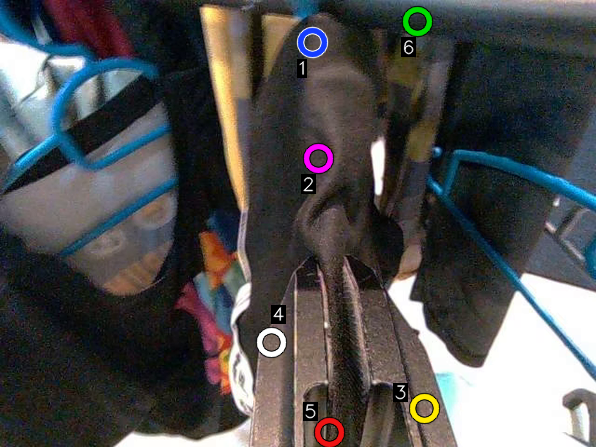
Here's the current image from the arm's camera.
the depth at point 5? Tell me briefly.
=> The picture puts point 5 at a depth of 68 millimetres.
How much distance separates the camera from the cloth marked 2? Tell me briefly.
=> The cloth marked 2 is at a depth of 122 millimetres.
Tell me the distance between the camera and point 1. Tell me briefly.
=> The range from the camera to point 1 is 129 millimetres.
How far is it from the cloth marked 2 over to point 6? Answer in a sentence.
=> The vector from the cloth marked 2 to point 6 has a length of 61 millimetres.
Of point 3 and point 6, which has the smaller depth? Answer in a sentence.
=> Between point 3 and point 6, the lens is nearest to point 3.
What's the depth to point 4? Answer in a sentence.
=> From the viewpoint of this photo, point 4 is 75 millimetres away.
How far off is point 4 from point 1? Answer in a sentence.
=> The segment joining point 1 and point 4 has a length of 102 millimetres.
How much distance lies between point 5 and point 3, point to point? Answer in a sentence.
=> Measured in 3D, the distance from point 5 to point 3 is 18 millimetres.
